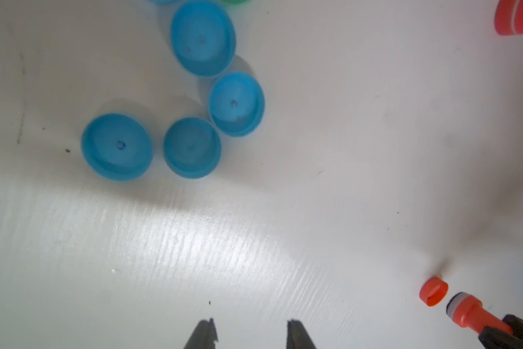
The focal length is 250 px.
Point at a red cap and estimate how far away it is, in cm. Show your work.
Pixel: (432, 293)
Edge pixels: (423, 301), (443, 281)
Apparent size = sqrt((443 - 423)^2 + (301 - 281)^2) = 28 px
Real size ≈ 2.5 cm
Depth = focal length * real size / apparent size = 250 * 2.5 / 28 = 22.3 cm
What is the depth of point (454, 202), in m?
0.200
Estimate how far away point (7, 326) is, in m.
0.118
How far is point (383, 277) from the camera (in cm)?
20.4
